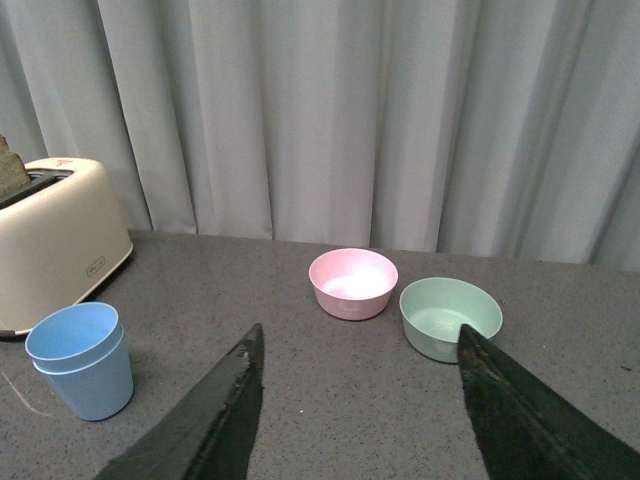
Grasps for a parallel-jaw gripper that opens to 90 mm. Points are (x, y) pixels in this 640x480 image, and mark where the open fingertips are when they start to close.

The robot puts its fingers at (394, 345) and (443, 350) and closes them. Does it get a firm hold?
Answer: No

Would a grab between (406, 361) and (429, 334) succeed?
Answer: Yes

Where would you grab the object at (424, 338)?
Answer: [[392, 331], [454, 363]]

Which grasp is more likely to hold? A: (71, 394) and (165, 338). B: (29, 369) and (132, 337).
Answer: B

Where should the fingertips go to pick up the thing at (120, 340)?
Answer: [[29, 375], [131, 331]]

